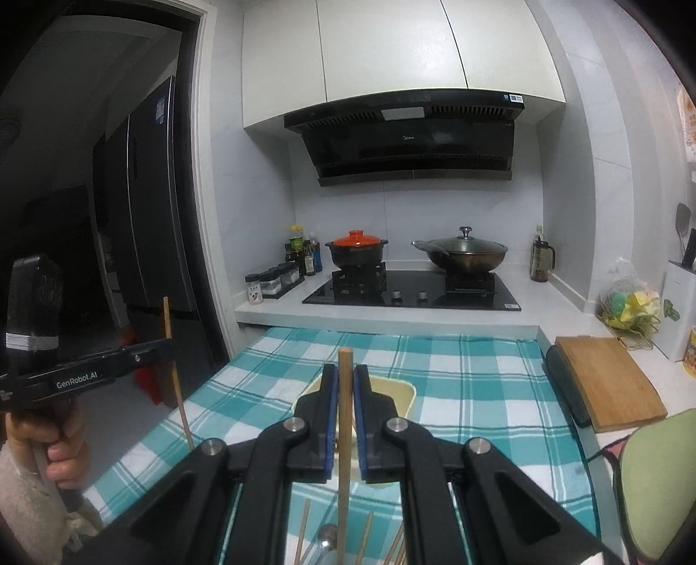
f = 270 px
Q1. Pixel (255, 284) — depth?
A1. 37.7 inches.

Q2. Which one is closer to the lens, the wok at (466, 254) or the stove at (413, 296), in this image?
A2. The wok.

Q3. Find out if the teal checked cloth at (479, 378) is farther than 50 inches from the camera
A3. No.

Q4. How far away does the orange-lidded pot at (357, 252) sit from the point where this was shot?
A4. 38.2 inches.

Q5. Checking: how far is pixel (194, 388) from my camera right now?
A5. 46.6 inches.

